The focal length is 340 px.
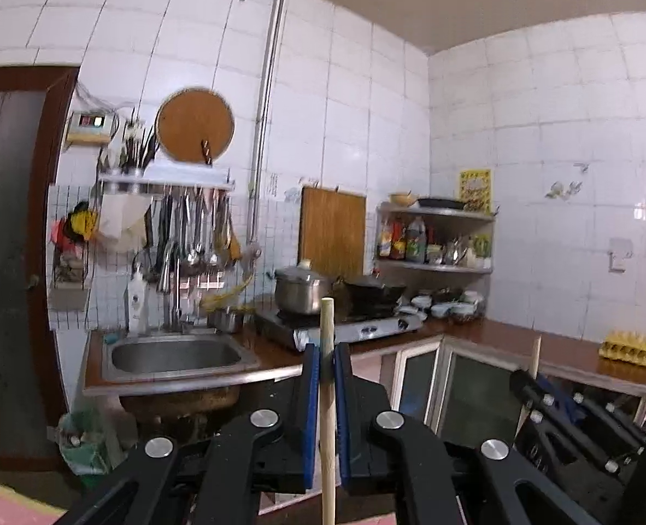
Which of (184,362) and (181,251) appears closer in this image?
(184,362)

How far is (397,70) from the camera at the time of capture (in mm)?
2064

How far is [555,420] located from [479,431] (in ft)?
5.144

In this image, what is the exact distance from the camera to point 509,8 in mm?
1401

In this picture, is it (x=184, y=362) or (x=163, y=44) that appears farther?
(x=163, y=44)

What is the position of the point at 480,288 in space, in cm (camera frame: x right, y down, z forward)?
(100.1, 16.1, 198.9)

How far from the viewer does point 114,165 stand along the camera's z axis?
44.12 inches

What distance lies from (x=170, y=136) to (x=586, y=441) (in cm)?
154.0

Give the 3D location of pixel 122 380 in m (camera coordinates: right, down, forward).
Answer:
(-0.563, 0.327, 0.783)

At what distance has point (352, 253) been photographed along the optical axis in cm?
190.0

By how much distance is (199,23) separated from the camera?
127.3cm

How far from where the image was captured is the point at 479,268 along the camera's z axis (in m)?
1.863

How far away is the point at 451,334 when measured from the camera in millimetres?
1573

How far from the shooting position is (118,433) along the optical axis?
3.892 feet

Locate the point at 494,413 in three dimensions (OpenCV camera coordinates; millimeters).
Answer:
(790, 689, 1302)

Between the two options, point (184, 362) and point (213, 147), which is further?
point (213, 147)

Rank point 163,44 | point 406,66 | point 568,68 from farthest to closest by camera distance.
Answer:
point 406,66 → point 568,68 → point 163,44

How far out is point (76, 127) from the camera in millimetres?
1015

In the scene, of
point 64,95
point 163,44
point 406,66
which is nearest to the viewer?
point 64,95

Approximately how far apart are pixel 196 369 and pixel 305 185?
109.9 cm

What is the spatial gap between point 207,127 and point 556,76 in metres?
2.003

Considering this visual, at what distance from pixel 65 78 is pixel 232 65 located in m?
0.812

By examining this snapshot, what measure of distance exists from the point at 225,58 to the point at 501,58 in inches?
69.42
